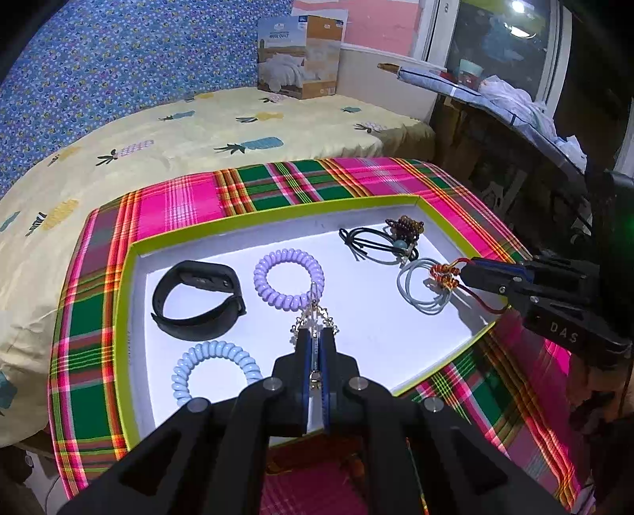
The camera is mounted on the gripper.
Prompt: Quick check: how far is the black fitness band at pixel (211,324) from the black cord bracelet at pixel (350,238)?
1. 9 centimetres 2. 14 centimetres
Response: 2

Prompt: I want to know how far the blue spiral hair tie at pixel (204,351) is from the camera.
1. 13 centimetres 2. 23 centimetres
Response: 1

